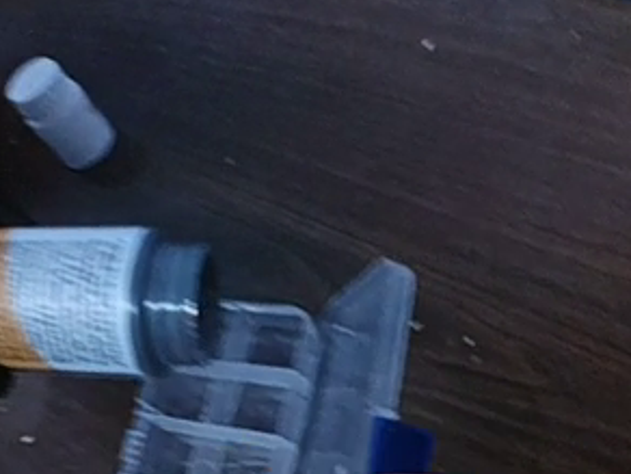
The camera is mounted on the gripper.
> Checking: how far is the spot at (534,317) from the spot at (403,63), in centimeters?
approx 15.0 cm
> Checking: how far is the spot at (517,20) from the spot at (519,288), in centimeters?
approx 15.1 cm
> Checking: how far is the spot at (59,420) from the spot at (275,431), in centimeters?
approx 11.0 cm
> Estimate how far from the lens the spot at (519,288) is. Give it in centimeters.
About 27.2 cm.
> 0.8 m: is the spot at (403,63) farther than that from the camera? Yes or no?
No.
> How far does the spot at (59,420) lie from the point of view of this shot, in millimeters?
It's 307 mm away.
